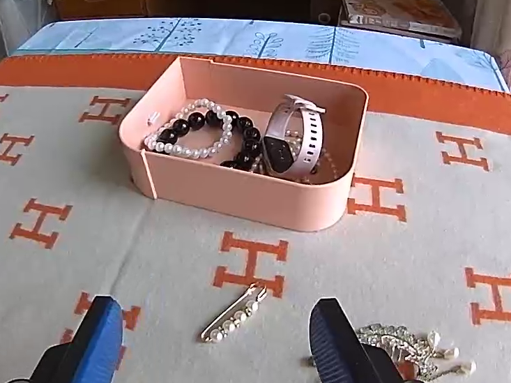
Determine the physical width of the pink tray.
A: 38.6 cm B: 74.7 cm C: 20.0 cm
C
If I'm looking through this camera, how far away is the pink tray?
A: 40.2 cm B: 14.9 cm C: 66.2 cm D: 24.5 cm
A
